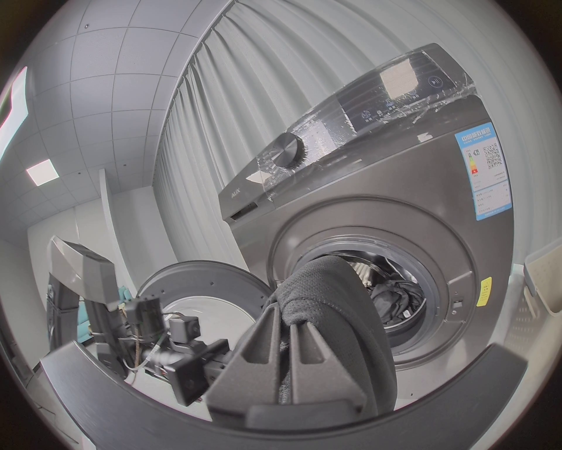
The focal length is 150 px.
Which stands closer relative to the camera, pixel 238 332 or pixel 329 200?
pixel 329 200

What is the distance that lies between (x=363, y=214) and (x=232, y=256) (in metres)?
1.45

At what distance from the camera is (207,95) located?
106.7cm

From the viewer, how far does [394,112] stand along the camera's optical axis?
13.1 cm

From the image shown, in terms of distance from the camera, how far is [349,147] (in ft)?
0.60

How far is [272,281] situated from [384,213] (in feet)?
1.08

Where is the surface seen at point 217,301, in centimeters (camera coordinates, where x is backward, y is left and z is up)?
(-33.2, 15.7, -19.0)

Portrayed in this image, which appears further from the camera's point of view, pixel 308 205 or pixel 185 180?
pixel 185 180

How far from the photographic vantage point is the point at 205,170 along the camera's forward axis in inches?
53.58

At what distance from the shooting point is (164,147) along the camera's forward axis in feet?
7.12

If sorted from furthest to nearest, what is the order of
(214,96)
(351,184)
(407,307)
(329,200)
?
(214,96) → (407,307) → (329,200) → (351,184)

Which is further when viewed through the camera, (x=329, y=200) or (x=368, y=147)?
(x=329, y=200)

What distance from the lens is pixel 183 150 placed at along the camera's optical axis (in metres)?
1.62

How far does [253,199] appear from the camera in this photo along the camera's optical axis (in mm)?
328

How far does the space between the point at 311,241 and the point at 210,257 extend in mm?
1897

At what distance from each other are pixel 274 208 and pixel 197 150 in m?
1.57

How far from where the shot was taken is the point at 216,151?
117.9 centimetres

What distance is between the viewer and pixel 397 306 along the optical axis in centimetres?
32.5

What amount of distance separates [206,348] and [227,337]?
0.23 meters

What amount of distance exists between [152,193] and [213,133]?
371.8 centimetres

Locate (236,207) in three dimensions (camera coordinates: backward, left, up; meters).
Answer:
(-0.381, 0.118, 0.043)

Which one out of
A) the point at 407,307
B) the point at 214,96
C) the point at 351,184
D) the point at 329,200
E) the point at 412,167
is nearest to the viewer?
the point at 412,167

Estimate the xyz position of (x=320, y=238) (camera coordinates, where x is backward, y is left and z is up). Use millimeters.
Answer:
(-279, -73, -26)
